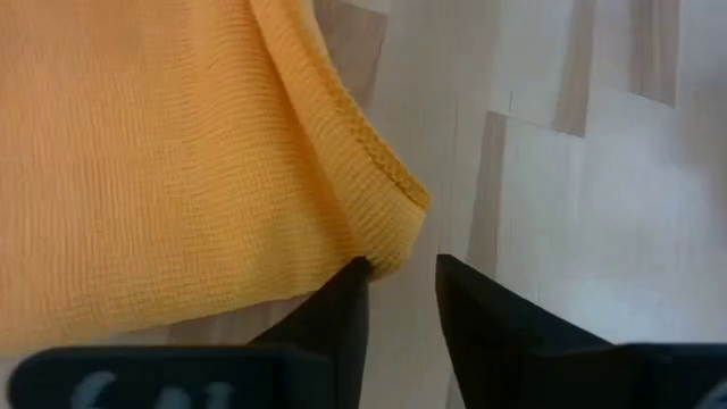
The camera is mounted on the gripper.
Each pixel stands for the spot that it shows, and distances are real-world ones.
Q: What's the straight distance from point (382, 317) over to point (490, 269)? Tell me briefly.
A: The Euclidean distance from point (382, 317) to point (490, 269) measures 4.5 centimeters.
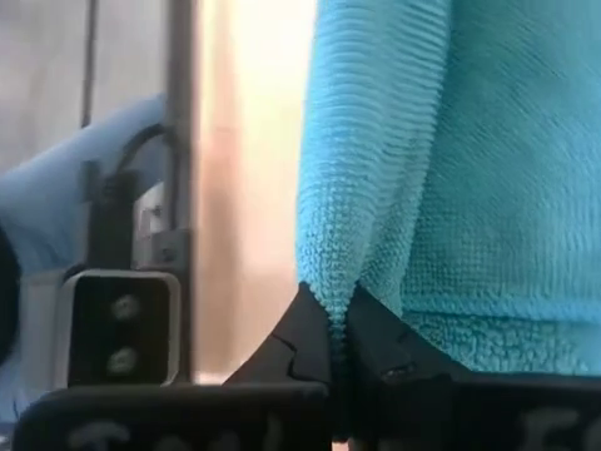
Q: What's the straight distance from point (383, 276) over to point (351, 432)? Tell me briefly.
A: The Euclidean distance from point (383, 276) to point (351, 432) measures 4.6 centimeters.
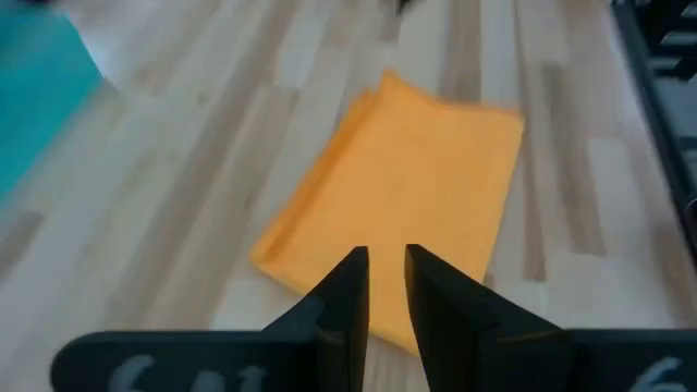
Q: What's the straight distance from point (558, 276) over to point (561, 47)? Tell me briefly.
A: The Euclidean distance from point (558, 276) to point (561, 47) measures 25.4 centimeters.
